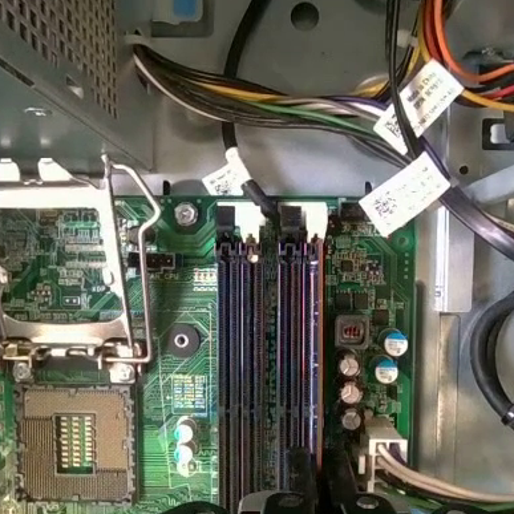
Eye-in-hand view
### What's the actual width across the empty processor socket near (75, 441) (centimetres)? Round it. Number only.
4

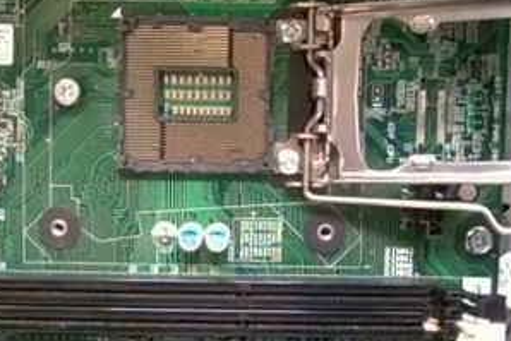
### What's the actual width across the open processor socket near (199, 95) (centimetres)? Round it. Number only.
4

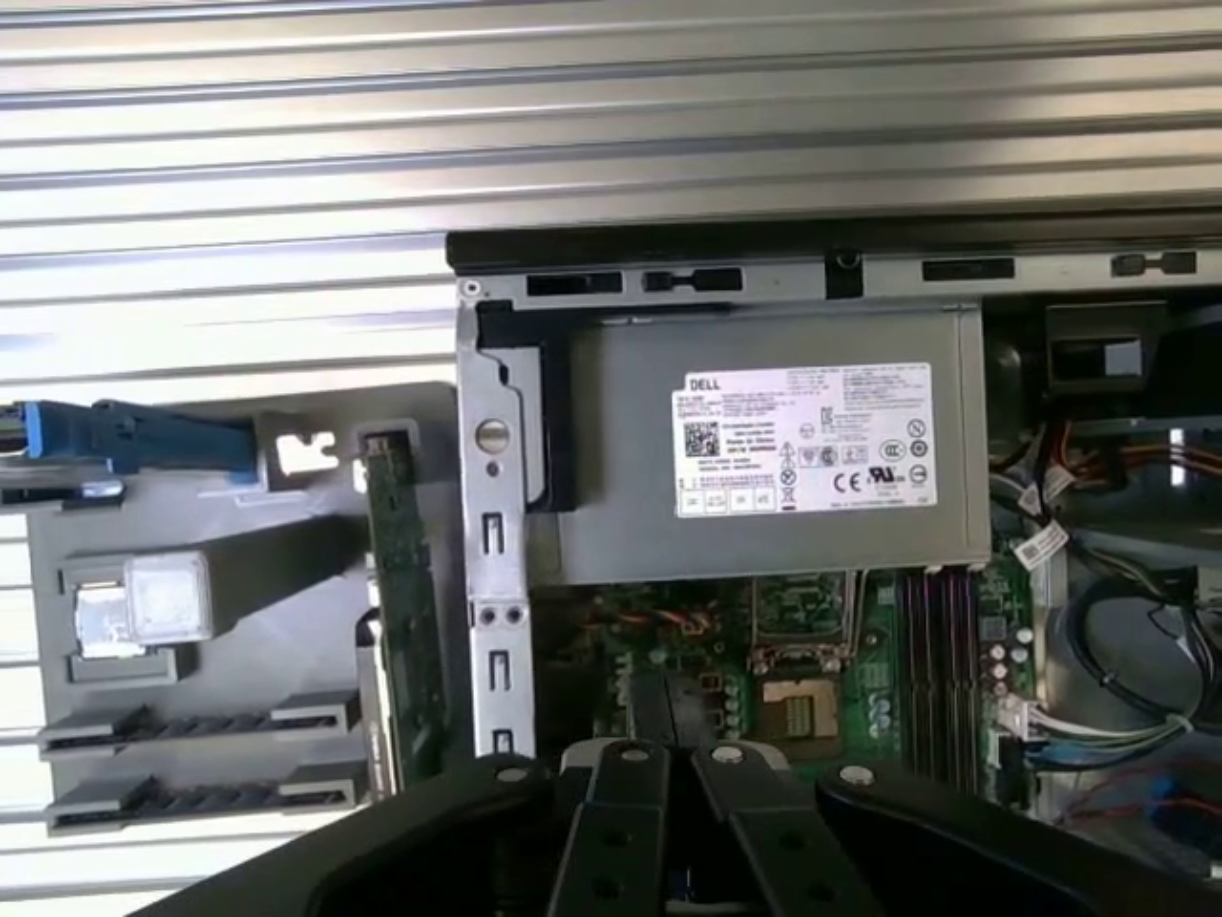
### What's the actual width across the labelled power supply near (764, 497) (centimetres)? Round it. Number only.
8

